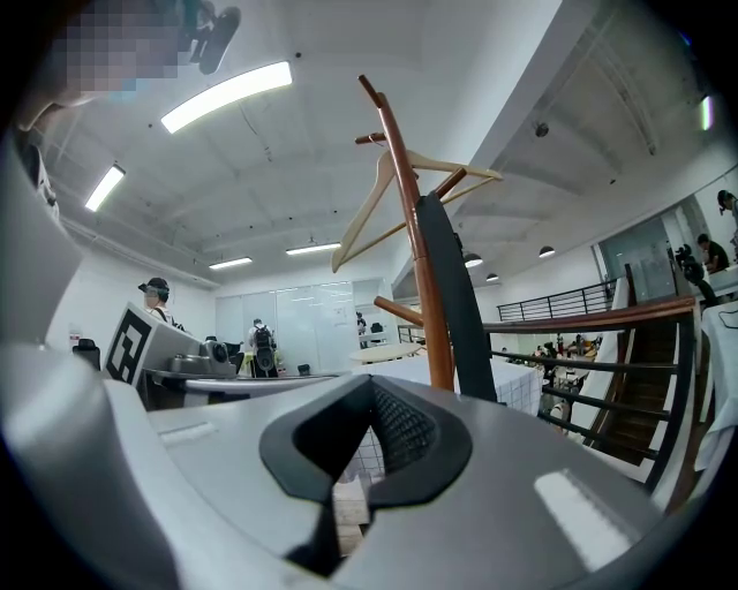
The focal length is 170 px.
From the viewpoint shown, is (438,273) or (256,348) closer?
(438,273)

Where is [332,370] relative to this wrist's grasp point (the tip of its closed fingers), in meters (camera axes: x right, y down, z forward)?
(-1.071, 1.991, 4.020)

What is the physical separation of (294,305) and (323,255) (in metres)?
1.637

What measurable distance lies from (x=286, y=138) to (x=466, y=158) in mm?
2415

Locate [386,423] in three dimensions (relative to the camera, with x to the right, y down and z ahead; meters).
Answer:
(0.007, 0.073, 0.082)

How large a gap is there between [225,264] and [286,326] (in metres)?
2.200

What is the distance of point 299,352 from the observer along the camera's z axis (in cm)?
416.2

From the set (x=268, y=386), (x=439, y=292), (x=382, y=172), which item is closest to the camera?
(x=268, y=386)

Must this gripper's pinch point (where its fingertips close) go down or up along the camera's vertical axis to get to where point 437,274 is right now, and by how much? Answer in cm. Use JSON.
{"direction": "up", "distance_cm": 7.2}

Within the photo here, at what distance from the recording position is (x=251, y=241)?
3.918 meters

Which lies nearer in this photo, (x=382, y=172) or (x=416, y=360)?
(x=382, y=172)

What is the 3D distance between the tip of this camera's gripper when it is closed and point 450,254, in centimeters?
16.6

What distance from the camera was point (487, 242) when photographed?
16.052ft

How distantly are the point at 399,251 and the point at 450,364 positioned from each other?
11.244ft

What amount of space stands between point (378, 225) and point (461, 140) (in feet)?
10.163

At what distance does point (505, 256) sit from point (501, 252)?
0.760ft

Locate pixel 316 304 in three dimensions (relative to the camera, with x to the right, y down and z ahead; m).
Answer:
(-1.568, 0.382, 4.507)

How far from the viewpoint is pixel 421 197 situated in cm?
23.9

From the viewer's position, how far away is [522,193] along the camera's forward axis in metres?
2.966

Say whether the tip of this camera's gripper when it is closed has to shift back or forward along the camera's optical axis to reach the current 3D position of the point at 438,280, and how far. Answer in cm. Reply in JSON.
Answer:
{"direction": "forward", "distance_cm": 9.4}

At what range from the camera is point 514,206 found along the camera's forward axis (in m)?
3.448

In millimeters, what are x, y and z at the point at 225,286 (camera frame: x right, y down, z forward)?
(-4626, -132, 4387)

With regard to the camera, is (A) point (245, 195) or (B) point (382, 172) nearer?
(B) point (382, 172)

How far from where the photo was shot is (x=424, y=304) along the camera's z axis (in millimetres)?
224

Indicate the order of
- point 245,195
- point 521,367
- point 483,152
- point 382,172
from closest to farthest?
point 382,172 < point 521,367 < point 483,152 < point 245,195

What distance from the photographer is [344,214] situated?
382.2cm

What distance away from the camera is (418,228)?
0.768 feet
